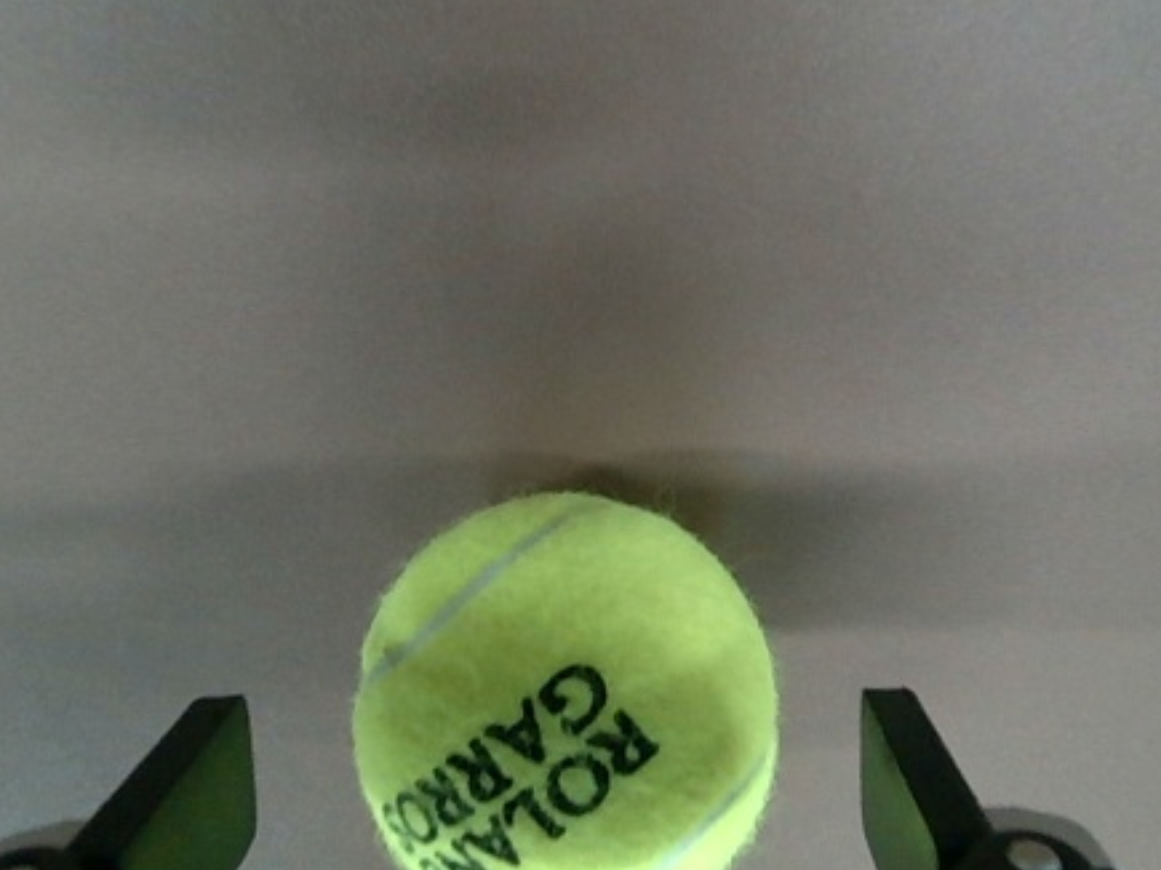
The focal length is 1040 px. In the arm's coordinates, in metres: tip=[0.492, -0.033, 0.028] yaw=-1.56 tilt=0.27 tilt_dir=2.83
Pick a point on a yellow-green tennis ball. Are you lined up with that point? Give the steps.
Yellow-green tennis ball: at (569, 705)
Where the gripper would land: (557, 711)
Error right in the image ≈ 0.004 m
Error up in the image ≈ 0.016 m
Image right, in the arm's axes = (cos(yaw), sin(yaw)) = (cos(-1.56), sin(-1.56)) = (0.011, -1.000)
Image up, in the arm's axes = (-sin(yaw), cos(yaw)) = (1.000, 0.011)
Move = error right × image right + error up × image up = 0.004 × (0.011, -1.000) + 0.016 × (1.000, 0.011) = (0.016, -0.004) m
Target = tip + move = (0.492, -0.033) + (0.016, -0.004) = (0.508, -0.037) m
Distance to move = √(0.016² + (-0.004)²) = 0.016 m
Lined up (within 0.02 m)? 0.016 < 0.02, so yes
